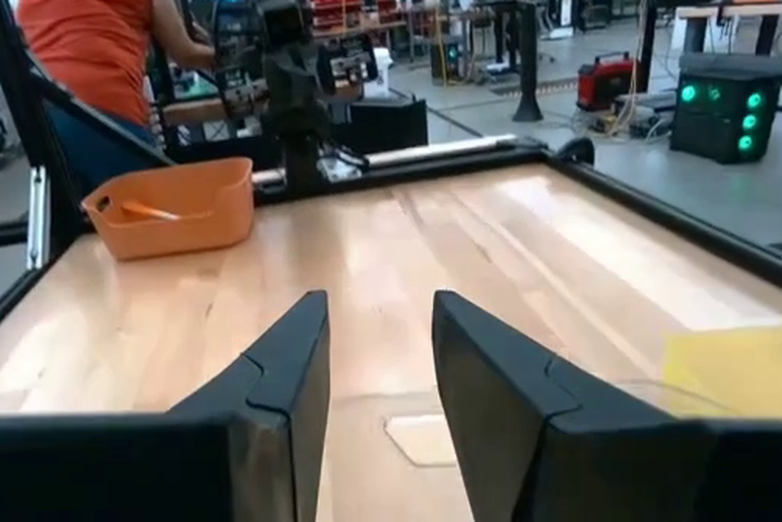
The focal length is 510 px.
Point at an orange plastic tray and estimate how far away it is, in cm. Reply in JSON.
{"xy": [153, 200], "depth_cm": 73.6}
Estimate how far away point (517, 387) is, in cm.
6.6
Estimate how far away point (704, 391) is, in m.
0.279
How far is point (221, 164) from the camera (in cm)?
71.9
